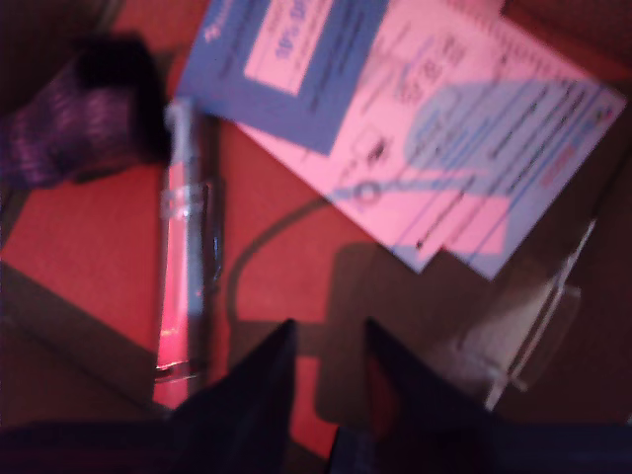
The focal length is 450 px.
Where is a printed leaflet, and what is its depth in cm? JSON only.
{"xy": [415, 118], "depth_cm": 16.8}
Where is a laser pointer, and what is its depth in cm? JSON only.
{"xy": [185, 286], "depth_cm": 16.5}
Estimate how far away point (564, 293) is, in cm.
16.1
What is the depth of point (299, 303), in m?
0.171
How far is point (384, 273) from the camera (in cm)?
16.8
